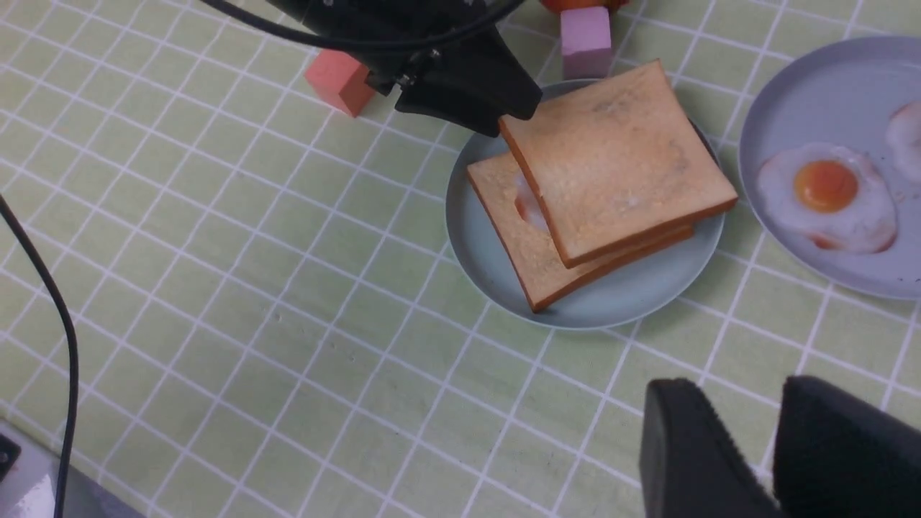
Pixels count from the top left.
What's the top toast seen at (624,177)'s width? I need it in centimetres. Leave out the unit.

10.9

